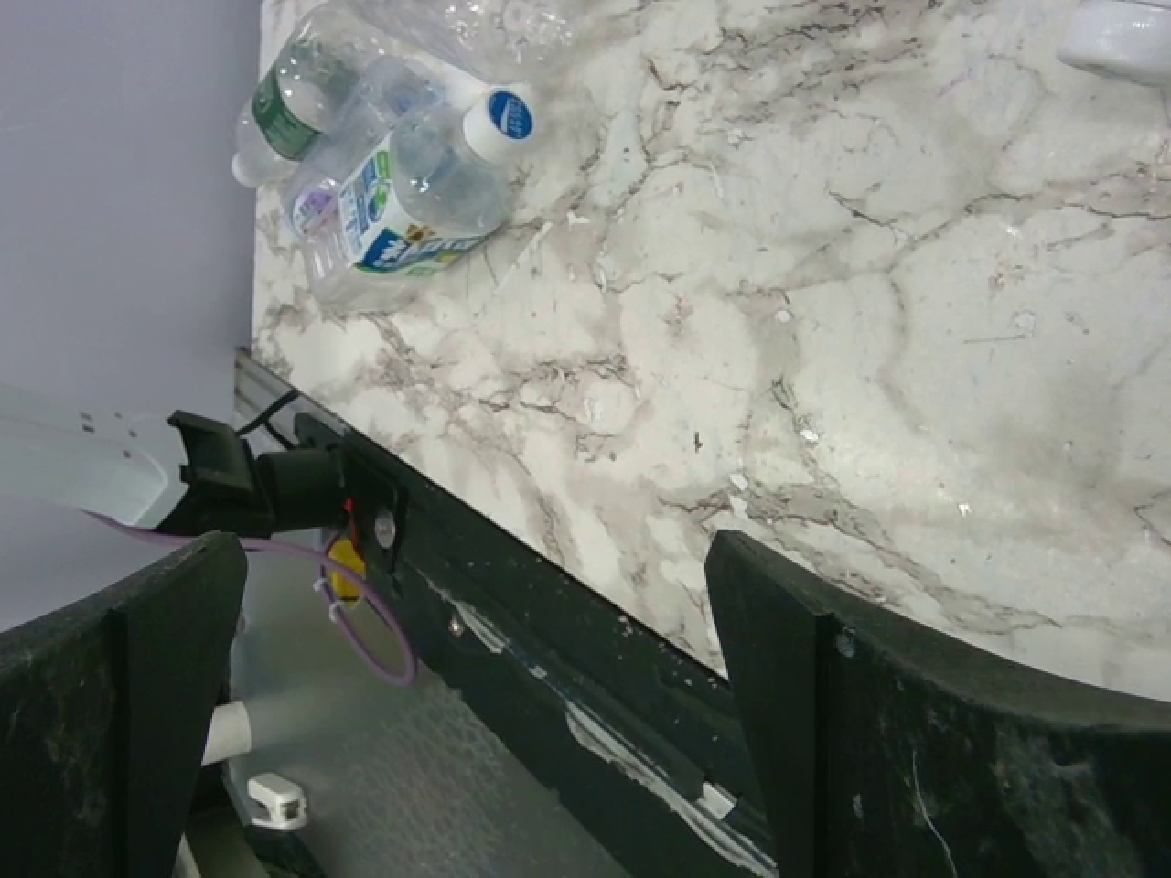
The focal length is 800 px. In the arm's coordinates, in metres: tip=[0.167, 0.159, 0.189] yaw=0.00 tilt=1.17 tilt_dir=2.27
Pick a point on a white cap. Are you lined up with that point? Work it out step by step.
White cap: at (498, 119)
Where the gripper would land if lowered straight down: (956, 469)
Gap right in the image ≈ -0.191 m
Gap up in the image ≈ 0.147 m
Image right, in the arm's axes = (cos(yaw), sin(yaw)) = (cos(0.00), sin(0.00)) = (1.000, 0.000)
Image up, in the arm's axes = (-sin(yaw), cos(yaw)) = (0.000, 1.000)
Move = gap right × image right + gap up × image up = -0.191 × (1.000, 0.000) + 0.147 × (0.000, 1.000) = (-0.191, 0.147) m
Target = tip + move = (0.167, 0.159) + (-0.191, 0.147) = (-0.024, 0.306) m
Length of the move = √((-0.191)² + 0.147²) = 0.241 m
Lined up (within 0.02 m)? 0.241 ≥ 0.02, so no
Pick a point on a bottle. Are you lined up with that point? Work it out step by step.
Bottle: at (423, 205)
Where the gripper would land if lowered straight down: (956, 469)
Gap right in the image ≈ -0.239 m
Gap up in the image ≈ 0.114 m
Image right, in the arm's axes = (cos(yaw), sin(yaw)) = (cos(0.00), sin(0.00)) = (1.000, 0.000)
Image up, in the arm's axes = (-sin(yaw), cos(yaw)) = (0.000, 1.000)
Move = gap right × image right + gap up × image up = -0.239 × (1.000, 0.000) + 0.114 × (0.000, 1.000) = (-0.239, 0.114) m
Target = tip + move = (0.167, 0.159) + (-0.239, 0.114) = (-0.072, 0.273) m
Length of the move = √((-0.239)² + 0.114²) = 0.265 m
Lined up (within 0.02 m)? 0.265 ≥ 0.02, so no
